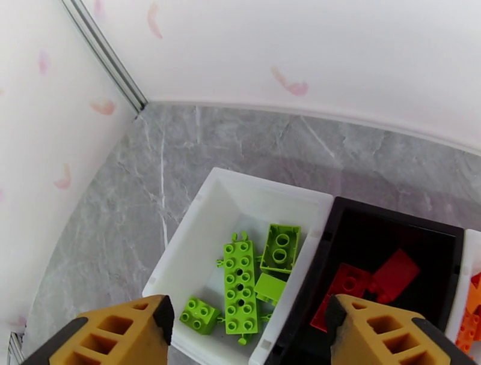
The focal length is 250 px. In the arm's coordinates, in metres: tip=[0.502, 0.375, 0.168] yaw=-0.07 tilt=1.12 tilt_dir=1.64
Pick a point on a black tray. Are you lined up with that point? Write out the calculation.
Black tray: at (390, 212)
Where the gripper would land if lowered vertically: (284, 321)
Offset right in the image ~ 0.089 m
Offset up in the image ~ 0.067 m
Image right, in the arm's axes = (cos(yaw), sin(yaw)) = (cos(-0.07), sin(-0.07)) = (0.998, -0.070)
Image up, in the arm's axes = (-sin(yaw), cos(yaw)) = (0.070, 0.998)
Move = offset right * image right + offset up * image up = 0.089 * (0.998, -0.070) + 0.067 * (0.070, 0.998) = (0.094, 0.061) m
New position = tip + move = (0.502, 0.375) + (0.094, 0.061) = (0.596, 0.436) m
Length of the move = sqrt(0.094**2 + 0.061**2) = 0.112 m
Lined up (within 0.02 m)? 0.112 >= 0.02, so no
